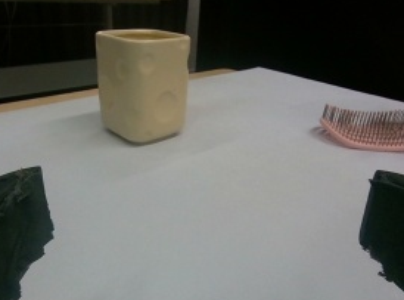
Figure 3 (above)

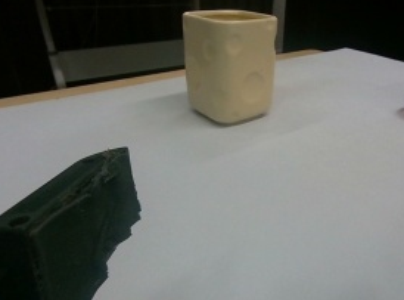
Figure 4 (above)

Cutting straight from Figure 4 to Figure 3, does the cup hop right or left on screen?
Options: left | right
left
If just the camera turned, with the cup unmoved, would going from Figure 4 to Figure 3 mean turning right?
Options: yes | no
yes
